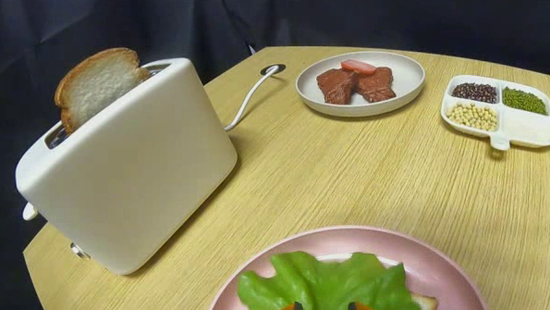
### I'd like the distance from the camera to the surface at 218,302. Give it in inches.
7.9

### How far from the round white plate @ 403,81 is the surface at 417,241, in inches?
13.2

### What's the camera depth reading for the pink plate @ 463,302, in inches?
6.1

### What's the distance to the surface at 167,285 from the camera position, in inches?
10.8

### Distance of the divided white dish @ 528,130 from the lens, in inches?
10.6

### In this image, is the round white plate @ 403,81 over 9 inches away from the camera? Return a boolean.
true

